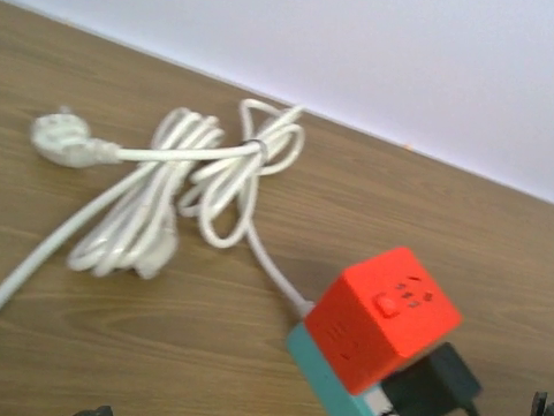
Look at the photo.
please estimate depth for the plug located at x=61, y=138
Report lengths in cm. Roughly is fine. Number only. 29
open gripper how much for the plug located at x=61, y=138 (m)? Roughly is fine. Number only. 0.03
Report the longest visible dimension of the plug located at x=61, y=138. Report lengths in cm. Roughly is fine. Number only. 6
